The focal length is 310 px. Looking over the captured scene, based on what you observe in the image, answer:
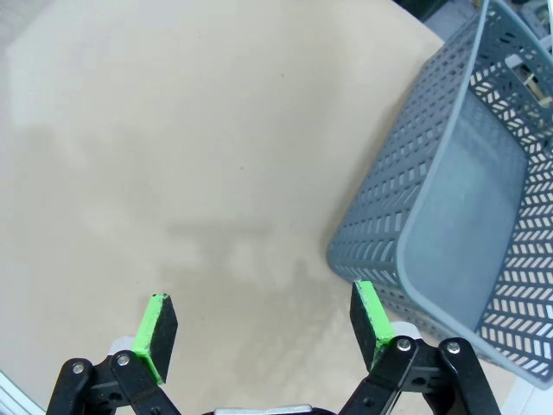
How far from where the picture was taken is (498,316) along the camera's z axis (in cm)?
26.4

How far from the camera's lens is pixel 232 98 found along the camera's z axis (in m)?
0.261

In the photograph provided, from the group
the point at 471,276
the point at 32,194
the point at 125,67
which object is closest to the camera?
the point at 32,194

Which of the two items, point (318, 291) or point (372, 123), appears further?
point (372, 123)

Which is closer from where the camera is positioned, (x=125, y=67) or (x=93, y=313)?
(x=93, y=313)

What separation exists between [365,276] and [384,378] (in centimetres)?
12.5

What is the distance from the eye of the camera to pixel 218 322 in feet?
0.779

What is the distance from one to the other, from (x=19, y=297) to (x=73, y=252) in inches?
2.96

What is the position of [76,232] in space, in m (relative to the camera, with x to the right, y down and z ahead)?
(-0.164, 0.015, 0.222)

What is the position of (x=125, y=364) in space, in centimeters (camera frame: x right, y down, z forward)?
(-4.8, 4.8, 8.5)

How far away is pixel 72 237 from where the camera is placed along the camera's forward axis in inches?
8.70

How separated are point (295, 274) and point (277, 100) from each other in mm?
152

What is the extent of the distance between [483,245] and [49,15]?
0.551m

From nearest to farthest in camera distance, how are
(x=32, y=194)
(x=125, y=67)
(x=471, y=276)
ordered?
(x=32, y=194), (x=125, y=67), (x=471, y=276)

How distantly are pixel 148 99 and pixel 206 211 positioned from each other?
0.112 metres

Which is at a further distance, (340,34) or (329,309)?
(340,34)

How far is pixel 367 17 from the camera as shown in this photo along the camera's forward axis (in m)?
0.306

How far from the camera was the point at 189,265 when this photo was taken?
23.8 cm

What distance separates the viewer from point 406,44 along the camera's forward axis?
0.312 metres

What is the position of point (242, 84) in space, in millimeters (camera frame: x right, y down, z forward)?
(-31, -115, 264)

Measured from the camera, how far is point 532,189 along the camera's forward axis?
11.95 inches

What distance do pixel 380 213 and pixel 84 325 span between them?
0.244 m

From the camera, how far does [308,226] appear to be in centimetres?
26.1
